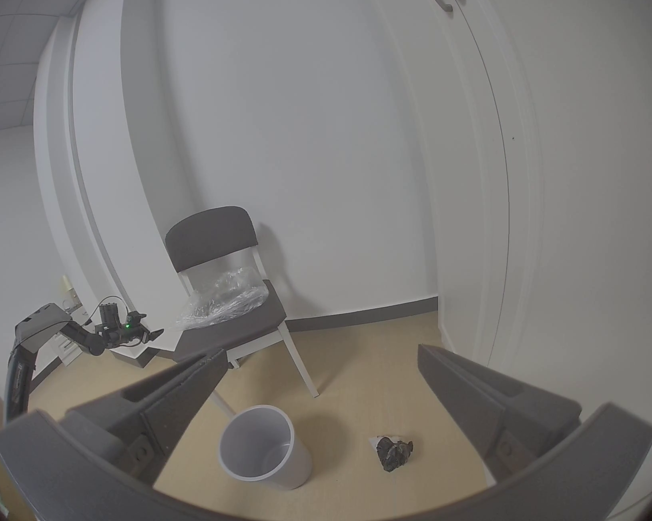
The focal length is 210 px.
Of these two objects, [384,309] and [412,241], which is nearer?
[412,241]

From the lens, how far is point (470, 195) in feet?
1.158

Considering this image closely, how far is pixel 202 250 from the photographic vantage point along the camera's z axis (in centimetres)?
78.8

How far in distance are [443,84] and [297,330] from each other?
1236 mm

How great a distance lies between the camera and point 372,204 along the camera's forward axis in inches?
33.83

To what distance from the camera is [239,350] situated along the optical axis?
59.6cm

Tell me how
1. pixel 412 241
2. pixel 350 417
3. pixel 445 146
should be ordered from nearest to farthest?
pixel 445 146 < pixel 350 417 < pixel 412 241

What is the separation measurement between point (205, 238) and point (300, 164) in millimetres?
512

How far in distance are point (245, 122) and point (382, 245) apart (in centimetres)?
83.8

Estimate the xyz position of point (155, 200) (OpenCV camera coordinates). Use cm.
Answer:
(-74.0, -24.9, 71.1)

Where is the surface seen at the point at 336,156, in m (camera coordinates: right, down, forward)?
(0.045, -0.429, 0.792)

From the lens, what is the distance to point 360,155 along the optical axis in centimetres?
77.9

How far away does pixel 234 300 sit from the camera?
65.9 cm

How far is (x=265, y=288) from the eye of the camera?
681mm

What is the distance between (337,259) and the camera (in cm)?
98.3

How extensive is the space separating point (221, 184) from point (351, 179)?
619mm

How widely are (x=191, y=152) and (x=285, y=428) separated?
1238 millimetres

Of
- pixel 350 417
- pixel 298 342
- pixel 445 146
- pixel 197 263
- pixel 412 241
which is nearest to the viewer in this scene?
pixel 445 146

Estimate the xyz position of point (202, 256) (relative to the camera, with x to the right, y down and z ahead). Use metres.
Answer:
(-0.521, -0.010, 0.794)

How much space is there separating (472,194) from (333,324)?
0.962 m

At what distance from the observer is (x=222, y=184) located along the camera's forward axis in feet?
2.940

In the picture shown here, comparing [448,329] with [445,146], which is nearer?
[445,146]

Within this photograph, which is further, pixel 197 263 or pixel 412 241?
pixel 412 241
